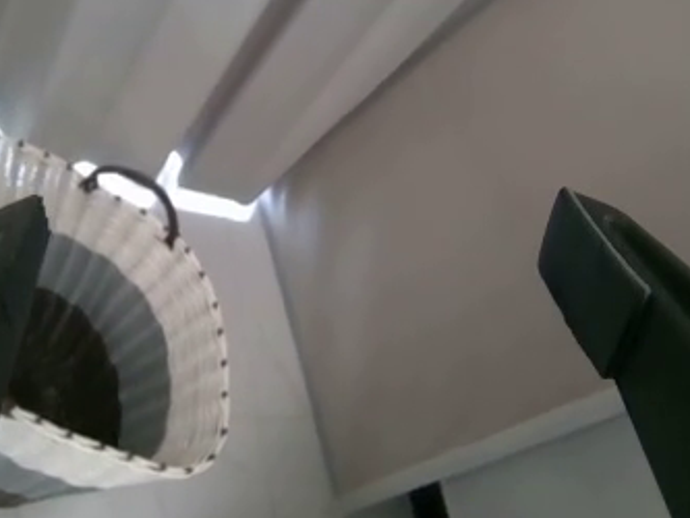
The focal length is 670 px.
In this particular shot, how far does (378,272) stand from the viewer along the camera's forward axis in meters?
1.427

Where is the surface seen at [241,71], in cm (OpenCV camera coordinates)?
(-18.8, -33.6, 117.0)

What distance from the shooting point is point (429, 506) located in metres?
1.498

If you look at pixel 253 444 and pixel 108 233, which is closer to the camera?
pixel 108 233

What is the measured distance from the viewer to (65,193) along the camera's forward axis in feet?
2.854

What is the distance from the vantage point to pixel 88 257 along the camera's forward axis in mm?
963

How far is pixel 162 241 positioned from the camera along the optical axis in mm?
890

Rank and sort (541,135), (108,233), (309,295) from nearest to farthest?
(108,233) → (541,135) → (309,295)

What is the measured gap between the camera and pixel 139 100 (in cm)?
111.9

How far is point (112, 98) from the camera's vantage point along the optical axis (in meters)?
1.103

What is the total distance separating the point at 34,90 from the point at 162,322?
1.482ft

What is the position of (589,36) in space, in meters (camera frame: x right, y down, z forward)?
(0.399, -0.372, 1.161)

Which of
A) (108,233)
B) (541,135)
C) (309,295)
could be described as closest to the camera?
(108,233)

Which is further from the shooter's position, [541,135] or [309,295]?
[309,295]

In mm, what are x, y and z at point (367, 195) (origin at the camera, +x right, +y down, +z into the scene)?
(42, -139, 1477)

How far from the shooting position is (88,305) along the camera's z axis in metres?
1.029

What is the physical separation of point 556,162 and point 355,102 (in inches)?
17.04

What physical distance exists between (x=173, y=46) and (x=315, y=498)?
936mm

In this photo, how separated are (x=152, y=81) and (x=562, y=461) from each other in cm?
95.1

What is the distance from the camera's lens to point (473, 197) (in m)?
1.283

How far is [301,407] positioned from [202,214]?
482 millimetres

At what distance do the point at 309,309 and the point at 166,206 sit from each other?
2.446 ft
